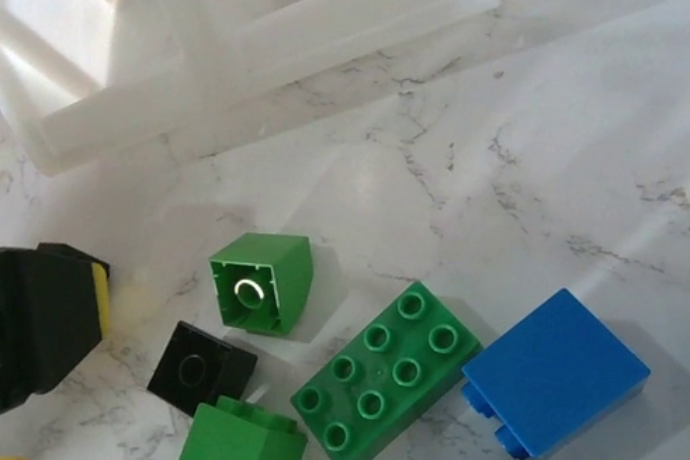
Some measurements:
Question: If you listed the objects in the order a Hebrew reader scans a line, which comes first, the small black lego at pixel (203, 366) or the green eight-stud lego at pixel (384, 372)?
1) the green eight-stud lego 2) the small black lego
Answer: 1)

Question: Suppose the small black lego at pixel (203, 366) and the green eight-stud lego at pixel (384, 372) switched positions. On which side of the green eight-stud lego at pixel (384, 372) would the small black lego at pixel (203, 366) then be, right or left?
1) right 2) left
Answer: 1)

